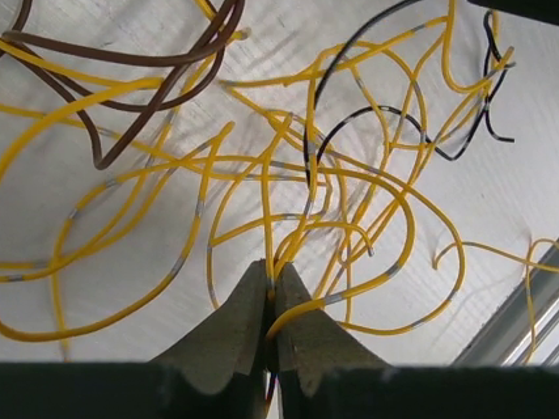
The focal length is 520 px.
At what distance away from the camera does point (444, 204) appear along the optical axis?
202mm

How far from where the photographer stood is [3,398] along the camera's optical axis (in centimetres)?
3.1

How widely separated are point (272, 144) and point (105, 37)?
2.21 inches

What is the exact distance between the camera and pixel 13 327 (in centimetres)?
13.9

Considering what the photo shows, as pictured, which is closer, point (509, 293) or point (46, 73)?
point (46, 73)

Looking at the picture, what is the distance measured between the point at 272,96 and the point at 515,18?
98mm

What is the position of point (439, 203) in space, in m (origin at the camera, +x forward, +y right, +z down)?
(0.200, 0.061, -0.002)

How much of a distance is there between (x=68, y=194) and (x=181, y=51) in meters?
0.047

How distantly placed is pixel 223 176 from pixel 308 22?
1.95 inches

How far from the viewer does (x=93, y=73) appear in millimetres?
122

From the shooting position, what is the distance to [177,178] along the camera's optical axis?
0.144 metres

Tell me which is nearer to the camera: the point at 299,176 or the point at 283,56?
the point at 283,56

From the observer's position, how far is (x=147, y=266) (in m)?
0.151

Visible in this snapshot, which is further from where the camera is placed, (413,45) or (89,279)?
(413,45)

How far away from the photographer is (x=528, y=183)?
0.224 m

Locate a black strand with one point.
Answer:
(361, 30)

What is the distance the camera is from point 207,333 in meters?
0.090

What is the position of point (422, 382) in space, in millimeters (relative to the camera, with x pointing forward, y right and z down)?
(32, 9, 11)
